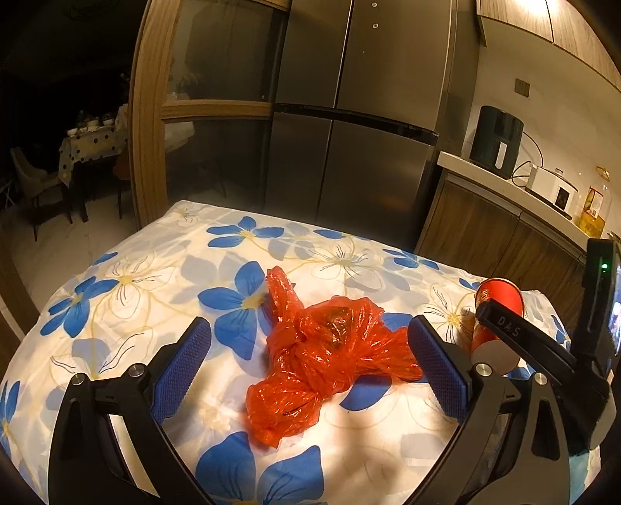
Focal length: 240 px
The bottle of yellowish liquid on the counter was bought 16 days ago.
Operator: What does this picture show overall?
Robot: A gripper reaches over a table with a patterned cover and a crumpled bag on it, in a kitchen area.
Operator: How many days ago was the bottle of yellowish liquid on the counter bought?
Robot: 16 days ago
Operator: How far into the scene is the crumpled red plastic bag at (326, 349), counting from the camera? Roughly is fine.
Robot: 13 centimetres
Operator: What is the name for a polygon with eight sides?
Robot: An octagon
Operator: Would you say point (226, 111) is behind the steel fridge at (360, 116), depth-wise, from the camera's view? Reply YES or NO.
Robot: YES
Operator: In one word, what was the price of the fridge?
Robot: Unknown
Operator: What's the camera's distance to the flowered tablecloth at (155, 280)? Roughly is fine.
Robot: 20 centimetres
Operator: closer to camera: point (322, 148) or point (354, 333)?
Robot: Point (354, 333)
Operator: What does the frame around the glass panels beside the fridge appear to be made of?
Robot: It appears to be made of wood.
